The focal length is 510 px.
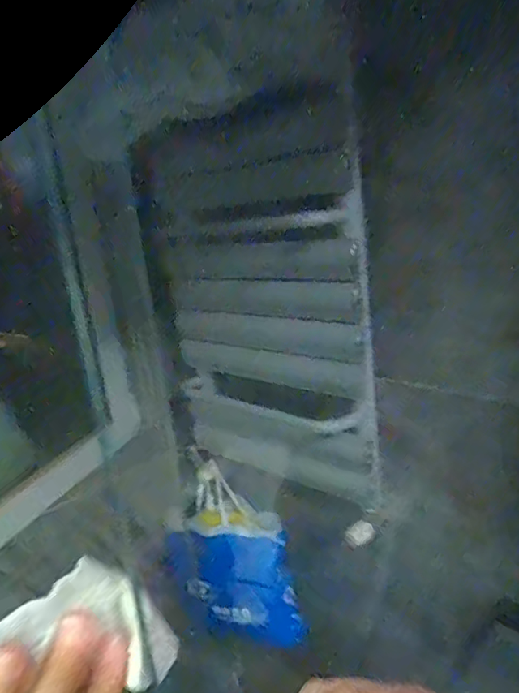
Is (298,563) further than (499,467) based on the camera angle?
Yes

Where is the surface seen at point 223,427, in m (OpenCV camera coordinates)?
(-0.074, 0.164, 1.044)

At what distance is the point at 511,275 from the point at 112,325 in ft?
2.527

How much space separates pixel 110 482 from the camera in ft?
3.645

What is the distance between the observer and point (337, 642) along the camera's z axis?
1.047 m

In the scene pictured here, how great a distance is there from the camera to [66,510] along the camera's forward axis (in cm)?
101.8

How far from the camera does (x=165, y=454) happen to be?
112.2 centimetres

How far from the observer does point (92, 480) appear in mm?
1062

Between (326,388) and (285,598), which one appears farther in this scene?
(285,598)

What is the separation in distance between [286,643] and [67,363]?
75.4 centimetres

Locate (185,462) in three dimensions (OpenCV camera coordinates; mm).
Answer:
(-162, 255, 1121)

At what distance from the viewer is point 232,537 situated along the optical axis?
1.121 metres

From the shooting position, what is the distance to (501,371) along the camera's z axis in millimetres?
707

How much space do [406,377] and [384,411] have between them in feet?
0.239

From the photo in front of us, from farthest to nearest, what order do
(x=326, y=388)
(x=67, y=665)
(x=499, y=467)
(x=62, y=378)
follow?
(x=62, y=378), (x=326, y=388), (x=499, y=467), (x=67, y=665)

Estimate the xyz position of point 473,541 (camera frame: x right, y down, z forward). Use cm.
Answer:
(35.6, 32.4, 85.0)

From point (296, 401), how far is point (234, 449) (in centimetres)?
21.6

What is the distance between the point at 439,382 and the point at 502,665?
1.632 feet

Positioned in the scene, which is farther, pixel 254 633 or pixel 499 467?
pixel 254 633

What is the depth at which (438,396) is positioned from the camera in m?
0.794

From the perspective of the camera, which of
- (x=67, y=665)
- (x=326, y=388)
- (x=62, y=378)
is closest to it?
(x=67, y=665)

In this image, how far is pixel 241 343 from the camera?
945 millimetres

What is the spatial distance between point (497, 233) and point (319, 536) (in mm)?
739
